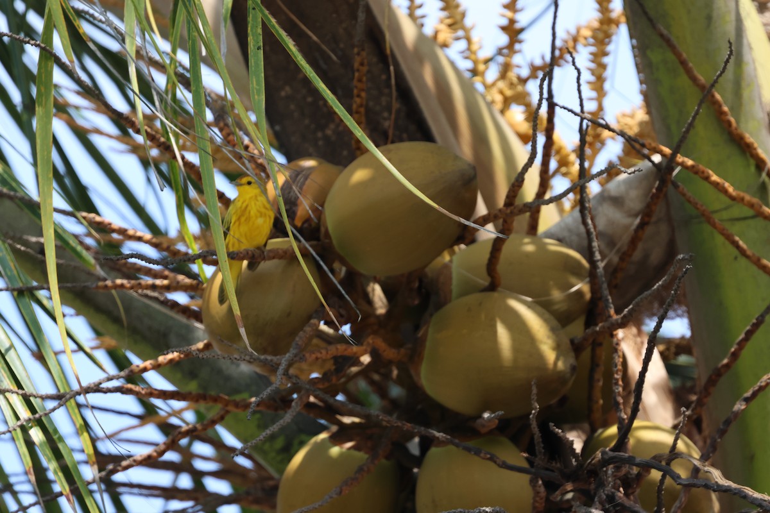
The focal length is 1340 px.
Question: How long is the thorny brown stalk near (594, 273) please?
Answer: 1.8 ft.

Question: Before I do anything, I need to know how wide the yellow coconut near (496, 354) is.
Answer: 0.6 ft.

Question: i need the depth for the yellow coconut near (496, 354)
Answer: 6.2 ft.

